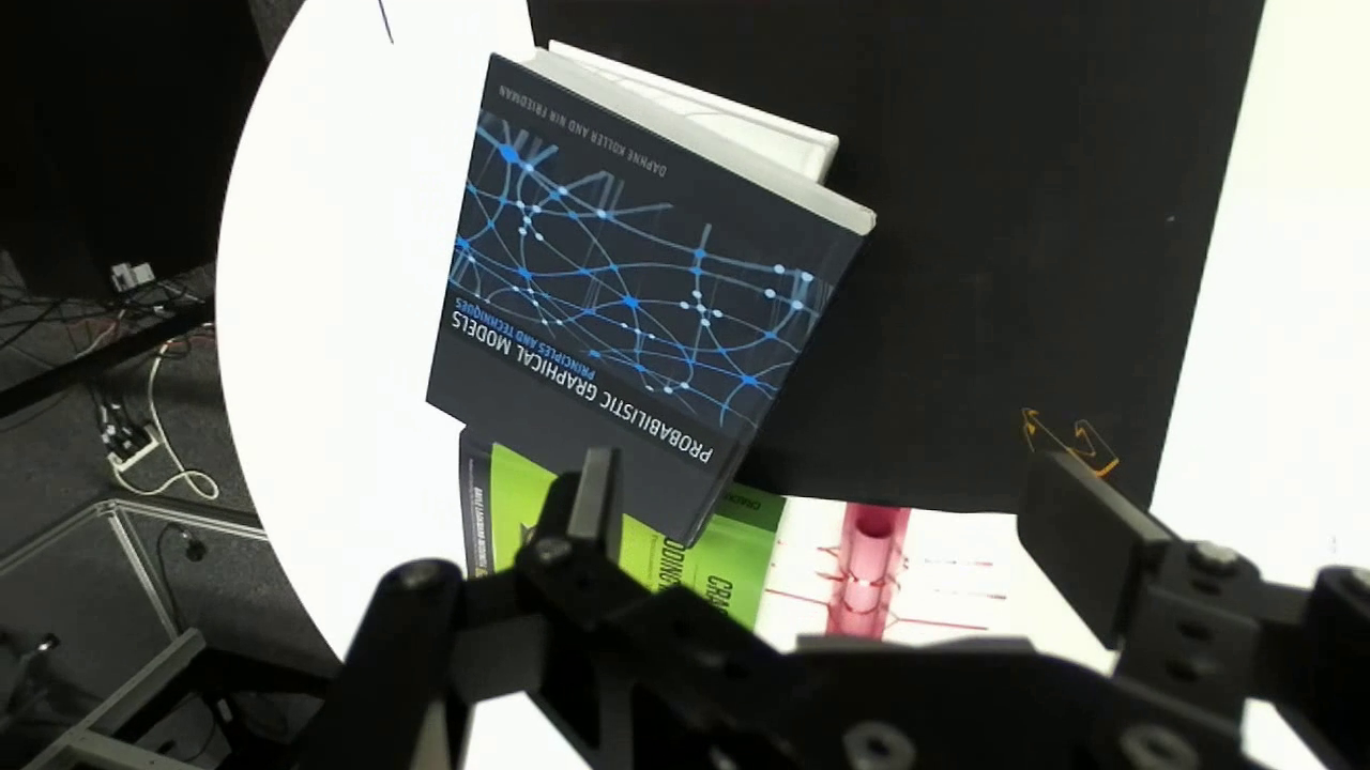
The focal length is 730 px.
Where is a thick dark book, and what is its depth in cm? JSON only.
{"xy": [654, 252], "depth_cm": 39.0}
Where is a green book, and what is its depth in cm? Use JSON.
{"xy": [715, 568], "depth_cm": 53.2}
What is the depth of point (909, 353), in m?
0.461
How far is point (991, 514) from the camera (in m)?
0.497
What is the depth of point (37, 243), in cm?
111.7
